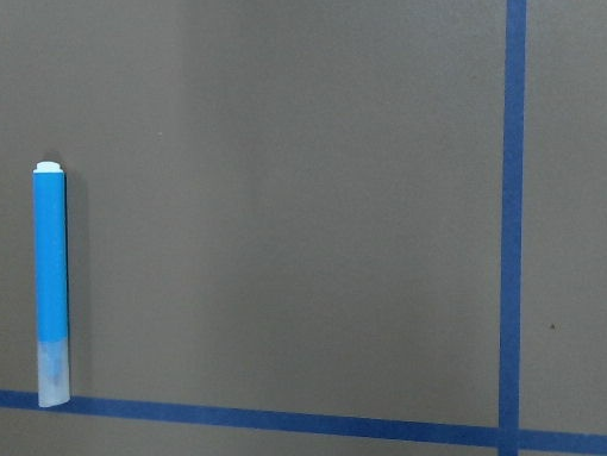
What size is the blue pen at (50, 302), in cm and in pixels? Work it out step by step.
Real size ≈ 13.3 cm
Endpoints: (48, 162), (53, 405)
Apparent size = √((53 − 48)² + (405 − 162)²) = 243 px
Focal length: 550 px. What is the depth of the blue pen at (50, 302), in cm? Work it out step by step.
Distance from the camera = focal length × real size / apparent size = 550 × 13.3 / 243 = 30.1 cm
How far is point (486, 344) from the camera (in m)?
0.281
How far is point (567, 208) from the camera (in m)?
0.279
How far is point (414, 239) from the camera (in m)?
0.288
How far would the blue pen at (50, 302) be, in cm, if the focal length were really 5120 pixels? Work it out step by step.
Distance from the camera = focal length × real size / apparent size = 5120 × 13.3 / 243 = 280.2 cm
